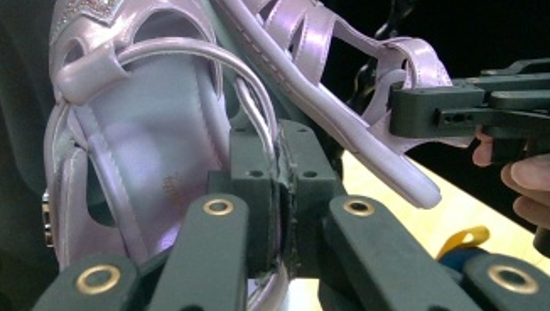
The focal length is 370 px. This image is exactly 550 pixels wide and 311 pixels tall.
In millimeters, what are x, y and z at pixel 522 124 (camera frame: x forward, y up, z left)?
(172, 14, -110)

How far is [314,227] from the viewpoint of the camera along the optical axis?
0.089 meters

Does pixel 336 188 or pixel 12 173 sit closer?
pixel 336 188

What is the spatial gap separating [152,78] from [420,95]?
123 mm

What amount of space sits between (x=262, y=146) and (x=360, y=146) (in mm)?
103

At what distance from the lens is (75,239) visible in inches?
4.22

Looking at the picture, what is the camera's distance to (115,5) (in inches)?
4.28

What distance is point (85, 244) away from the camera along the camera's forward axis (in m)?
0.109

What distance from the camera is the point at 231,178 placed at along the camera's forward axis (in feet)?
0.288

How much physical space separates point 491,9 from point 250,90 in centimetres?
111.1

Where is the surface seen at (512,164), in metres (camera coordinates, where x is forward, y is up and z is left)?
(0.210, -0.005, -0.129)

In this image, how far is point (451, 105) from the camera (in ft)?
0.594

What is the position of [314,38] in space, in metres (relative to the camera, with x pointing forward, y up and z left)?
(0.187, 0.059, -0.019)

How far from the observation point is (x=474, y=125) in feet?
0.607

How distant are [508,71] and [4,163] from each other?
0.888ft

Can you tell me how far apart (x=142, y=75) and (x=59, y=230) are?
5.6 centimetres

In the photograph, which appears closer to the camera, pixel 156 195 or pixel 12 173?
pixel 156 195

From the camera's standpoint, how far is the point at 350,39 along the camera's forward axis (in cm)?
20.7

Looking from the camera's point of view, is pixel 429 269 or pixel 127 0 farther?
pixel 127 0

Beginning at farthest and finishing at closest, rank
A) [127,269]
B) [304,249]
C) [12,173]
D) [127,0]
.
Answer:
[12,173], [127,0], [304,249], [127,269]

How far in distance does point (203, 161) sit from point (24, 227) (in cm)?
10.1

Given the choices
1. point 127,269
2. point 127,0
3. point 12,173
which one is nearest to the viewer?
point 127,269

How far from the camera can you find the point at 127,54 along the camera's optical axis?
3.85 inches
